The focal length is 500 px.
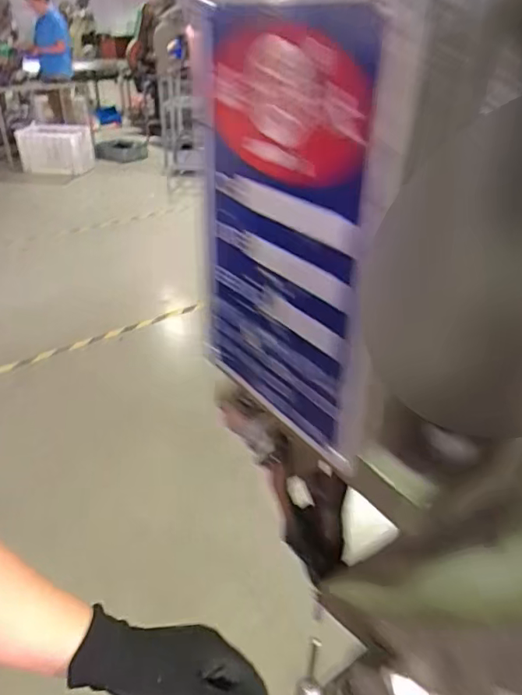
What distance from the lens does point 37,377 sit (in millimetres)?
2604

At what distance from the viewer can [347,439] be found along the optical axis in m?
0.132

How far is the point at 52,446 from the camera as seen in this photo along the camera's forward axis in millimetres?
2725

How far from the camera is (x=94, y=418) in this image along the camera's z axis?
2.731m

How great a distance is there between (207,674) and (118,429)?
2468 mm

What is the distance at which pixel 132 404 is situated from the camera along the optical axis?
9.022ft

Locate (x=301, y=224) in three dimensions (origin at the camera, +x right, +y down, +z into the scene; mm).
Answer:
(9, -29, 118)

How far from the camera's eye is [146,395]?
9.016 ft

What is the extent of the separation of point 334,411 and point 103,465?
2.824m

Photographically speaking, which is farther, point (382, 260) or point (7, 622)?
point (7, 622)

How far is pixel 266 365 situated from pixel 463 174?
0.078 metres

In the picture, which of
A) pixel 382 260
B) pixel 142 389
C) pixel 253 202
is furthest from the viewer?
pixel 142 389

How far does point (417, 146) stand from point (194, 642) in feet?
1.428

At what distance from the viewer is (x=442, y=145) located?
9.0cm

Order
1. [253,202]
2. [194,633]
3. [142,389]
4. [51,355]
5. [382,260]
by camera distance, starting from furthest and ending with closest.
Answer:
[142,389], [51,355], [194,633], [253,202], [382,260]

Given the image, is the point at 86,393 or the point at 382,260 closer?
the point at 382,260

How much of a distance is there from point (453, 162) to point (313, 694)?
0.326m

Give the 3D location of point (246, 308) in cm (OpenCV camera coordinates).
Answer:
(-0.4, -1.2, 15.0)

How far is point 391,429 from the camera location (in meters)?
0.122

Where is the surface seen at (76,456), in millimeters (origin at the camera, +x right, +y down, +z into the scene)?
(-989, 582, 2739)

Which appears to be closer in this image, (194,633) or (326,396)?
(326,396)

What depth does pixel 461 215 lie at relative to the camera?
0.324 feet

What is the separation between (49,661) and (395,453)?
361mm
